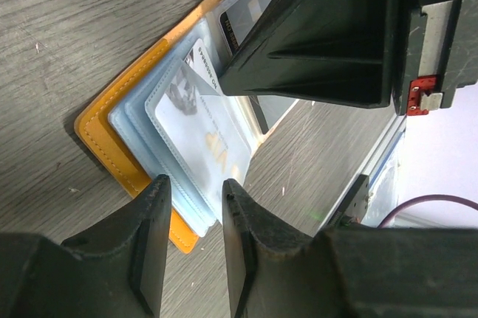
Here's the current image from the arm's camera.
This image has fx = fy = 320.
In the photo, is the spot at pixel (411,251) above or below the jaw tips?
below
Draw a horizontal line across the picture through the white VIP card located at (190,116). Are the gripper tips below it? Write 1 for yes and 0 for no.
1
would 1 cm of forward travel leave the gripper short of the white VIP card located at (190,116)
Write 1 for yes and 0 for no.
1
